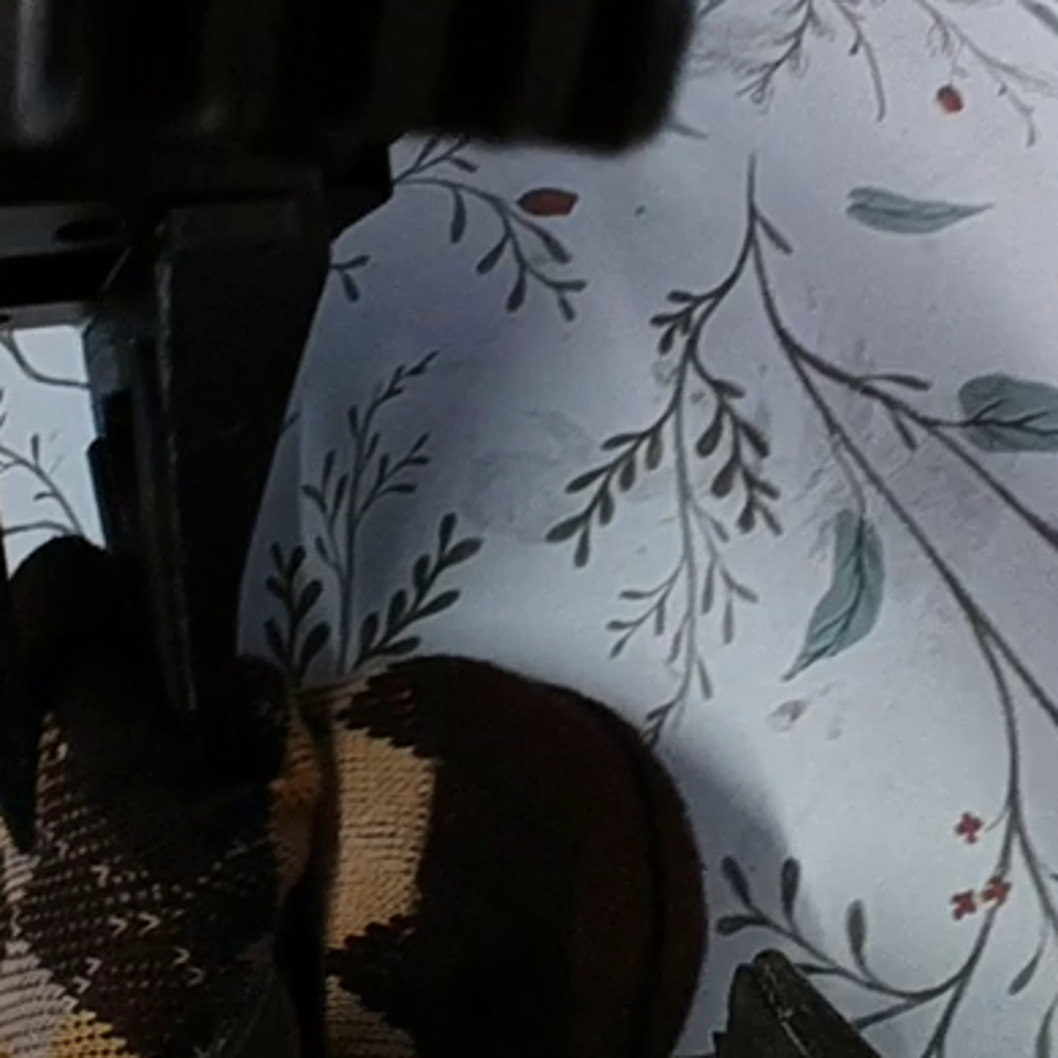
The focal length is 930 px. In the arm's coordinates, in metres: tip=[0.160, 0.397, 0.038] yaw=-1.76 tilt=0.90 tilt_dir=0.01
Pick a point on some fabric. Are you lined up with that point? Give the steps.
Fabric: at (885, 432)
Where the gripper would land, going straight down: (510, 999)
Error right in the image ≈ 0.057 m
Error up in the image ≈ 0.077 m
Image right, in the arm's axes = (cos(yaw), sin(yaw)) = (cos(-1.76), sin(-1.76)) = (-0.188, -0.982)
Image up, in the arm's axes = (-sin(yaw), cos(yaw)) = (0.982, -0.188)
Move = error right * image right + error up * image up = 0.057 * (-0.188, -0.982) + 0.077 * (0.982, -0.188) = (0.065, -0.070) m
Goal = tip + move = (0.160, 0.397) + (0.065, -0.070) = (0.225, 0.327) m
Length of the move = sqrt(0.065^2 + (-0.070)^2) = 0.096 m
Lined up (within 0.02 m)? 0.096 >= 0.02, so no
